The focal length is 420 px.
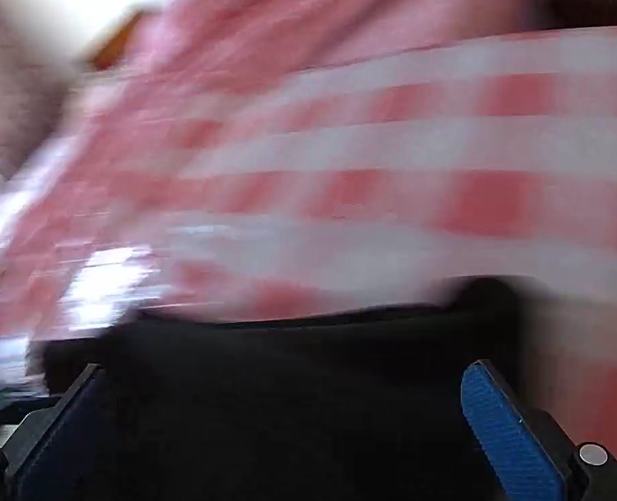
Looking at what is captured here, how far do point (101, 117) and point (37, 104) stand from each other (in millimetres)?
3101

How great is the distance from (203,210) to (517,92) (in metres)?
0.336

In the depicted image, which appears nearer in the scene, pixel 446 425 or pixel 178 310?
pixel 446 425

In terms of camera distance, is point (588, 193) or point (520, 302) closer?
point (520, 302)

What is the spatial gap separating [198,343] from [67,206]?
88.6cm

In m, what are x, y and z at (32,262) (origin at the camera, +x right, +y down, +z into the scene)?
(-0.619, 0.026, 0.794)

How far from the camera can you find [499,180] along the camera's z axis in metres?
0.248

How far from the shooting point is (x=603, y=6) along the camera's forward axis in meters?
0.810

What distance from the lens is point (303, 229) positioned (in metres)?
0.329

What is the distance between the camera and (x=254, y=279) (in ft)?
1.060

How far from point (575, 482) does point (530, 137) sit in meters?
0.252

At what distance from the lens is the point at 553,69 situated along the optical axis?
27.8cm

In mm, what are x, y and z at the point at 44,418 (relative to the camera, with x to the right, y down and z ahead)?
(-60, 39, 76)

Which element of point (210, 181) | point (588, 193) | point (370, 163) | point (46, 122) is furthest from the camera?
point (46, 122)

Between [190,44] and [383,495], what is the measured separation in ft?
4.593

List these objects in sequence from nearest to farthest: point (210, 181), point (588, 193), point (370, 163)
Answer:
point (588, 193) < point (370, 163) < point (210, 181)

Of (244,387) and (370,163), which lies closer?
(244,387)

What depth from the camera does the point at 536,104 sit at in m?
0.268

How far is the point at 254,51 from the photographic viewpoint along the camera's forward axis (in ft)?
2.921

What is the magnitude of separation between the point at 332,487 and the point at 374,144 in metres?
0.273

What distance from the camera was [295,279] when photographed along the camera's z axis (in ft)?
0.975

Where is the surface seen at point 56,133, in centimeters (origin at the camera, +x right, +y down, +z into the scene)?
(-261.3, -123.1, 366.7)

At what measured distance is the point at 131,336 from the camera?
246 mm
